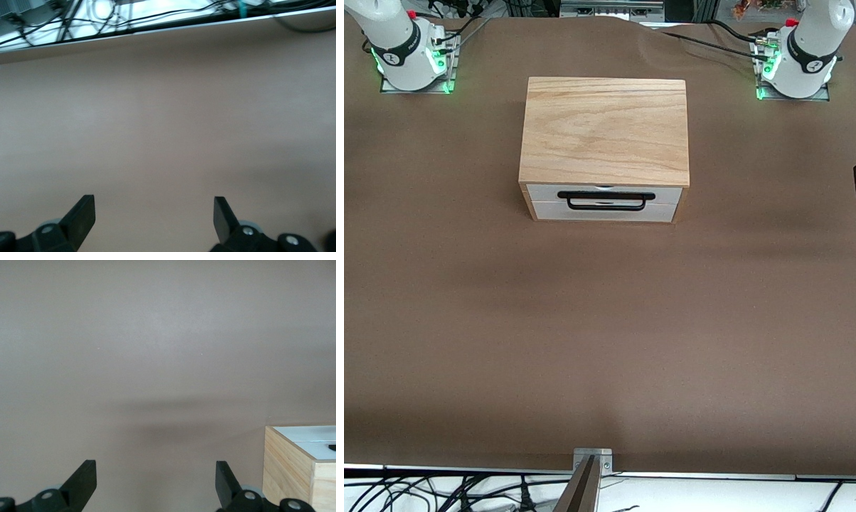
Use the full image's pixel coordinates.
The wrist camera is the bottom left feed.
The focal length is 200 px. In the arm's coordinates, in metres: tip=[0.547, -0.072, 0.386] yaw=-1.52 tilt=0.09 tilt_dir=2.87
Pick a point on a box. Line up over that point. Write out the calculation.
Box: at (292, 464)
Where the gripper would land: (170, 386)
Offset right in the picture ≈ 0.263 m
Offset up in the picture ≈ -0.151 m
Picture right, in the arm's axes = (cos(yaw), sin(yaw)) = (cos(-1.52), sin(-1.52)) = (0.051, -0.999)
Picture up, in the arm's axes = (-sin(yaw), cos(yaw)) = (0.999, 0.051)
Move = offset right × picture right + offset up × picture up = 0.263 × (0.051, -0.999) + (-0.151) × (0.999, 0.051) = (-0.137, -0.270) m
Target = tip + move = (0.547, -0.072) + (-0.137, -0.270) = (0.410, -0.342) m
Length of the move = √((-0.137)² + (-0.270)²) = 0.303 m
Already lined up (within 0.02 m)? 0.303 ≥ 0.02, so no
